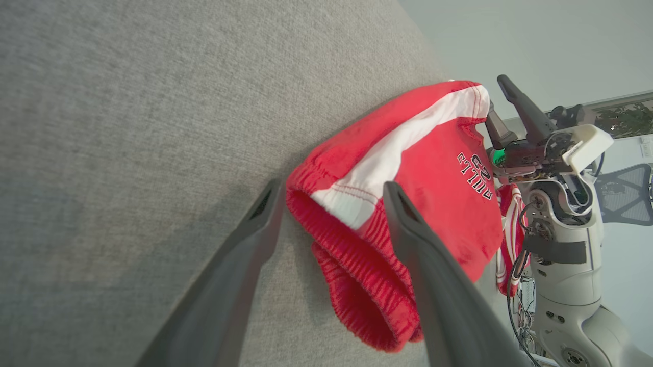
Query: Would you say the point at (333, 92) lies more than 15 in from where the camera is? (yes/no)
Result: no
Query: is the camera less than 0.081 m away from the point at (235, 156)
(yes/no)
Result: no
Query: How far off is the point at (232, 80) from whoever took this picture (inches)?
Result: approx. 4.4 in
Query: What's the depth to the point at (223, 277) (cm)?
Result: approx. 6.4 cm
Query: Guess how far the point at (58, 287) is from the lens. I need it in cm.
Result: approx. 6.9 cm
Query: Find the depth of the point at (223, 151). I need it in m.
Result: approx. 0.107 m
